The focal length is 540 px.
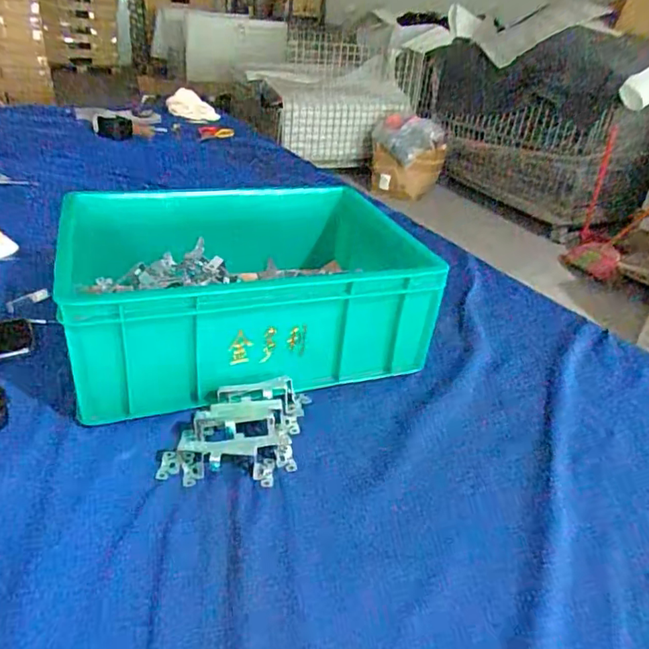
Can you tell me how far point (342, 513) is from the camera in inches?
19.53

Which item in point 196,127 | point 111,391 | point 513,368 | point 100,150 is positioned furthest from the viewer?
point 196,127

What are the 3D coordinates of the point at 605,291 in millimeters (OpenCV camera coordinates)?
(1294, -153, 2473)

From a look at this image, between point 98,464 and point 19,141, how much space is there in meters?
1.334

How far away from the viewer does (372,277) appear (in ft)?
1.827

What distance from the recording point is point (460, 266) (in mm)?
914

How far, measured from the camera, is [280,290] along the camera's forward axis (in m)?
0.525

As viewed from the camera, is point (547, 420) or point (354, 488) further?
point (547, 420)

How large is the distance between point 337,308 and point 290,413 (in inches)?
4.79

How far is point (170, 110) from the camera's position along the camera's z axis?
1729 millimetres

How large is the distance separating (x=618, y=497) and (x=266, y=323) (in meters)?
0.390

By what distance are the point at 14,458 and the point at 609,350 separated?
73.3 cm

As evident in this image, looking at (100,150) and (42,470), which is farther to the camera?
(100,150)

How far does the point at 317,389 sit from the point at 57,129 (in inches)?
50.83

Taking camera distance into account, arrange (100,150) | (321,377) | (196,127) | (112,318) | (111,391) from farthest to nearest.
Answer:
(196,127) → (100,150) → (321,377) → (111,391) → (112,318)

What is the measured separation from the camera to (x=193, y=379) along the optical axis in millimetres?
562

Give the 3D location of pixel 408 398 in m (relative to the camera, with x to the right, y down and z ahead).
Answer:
(0.097, 0.085, 0.625)

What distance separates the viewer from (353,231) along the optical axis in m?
0.819

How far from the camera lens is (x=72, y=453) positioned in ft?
1.723

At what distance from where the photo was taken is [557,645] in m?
0.412

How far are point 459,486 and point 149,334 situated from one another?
0.337 meters

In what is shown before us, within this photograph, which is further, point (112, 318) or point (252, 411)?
point (252, 411)

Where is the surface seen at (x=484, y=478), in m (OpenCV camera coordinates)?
(0.162, 0.155, 0.550)
